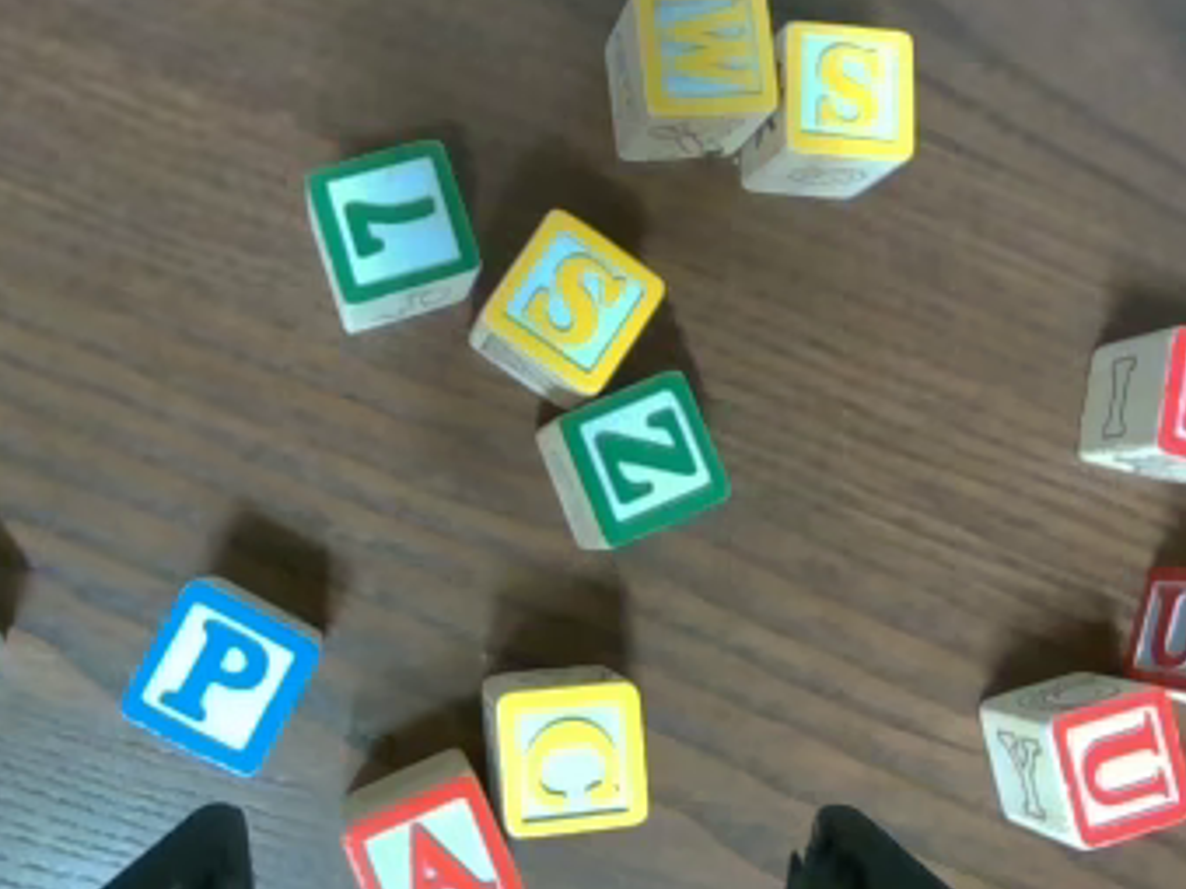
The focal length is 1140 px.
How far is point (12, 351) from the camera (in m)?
0.252
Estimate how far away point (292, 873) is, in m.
0.253
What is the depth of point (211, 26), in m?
0.263
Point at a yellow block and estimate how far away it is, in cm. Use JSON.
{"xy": [565, 754], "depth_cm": 23.3}
